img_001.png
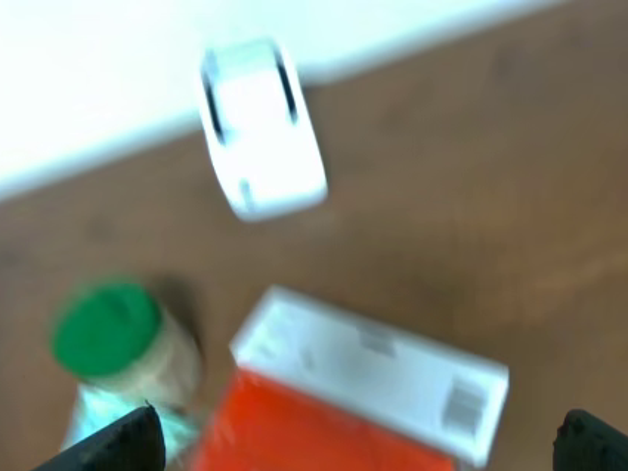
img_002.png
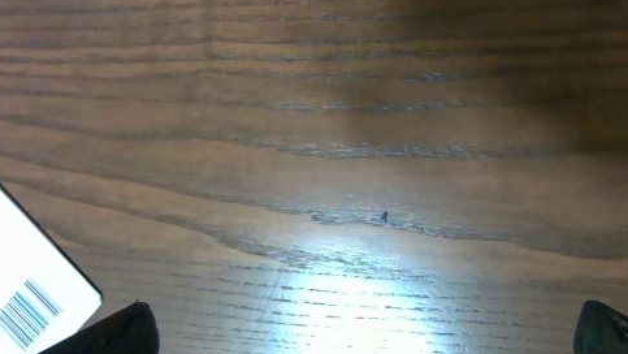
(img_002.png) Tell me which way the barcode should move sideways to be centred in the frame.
right
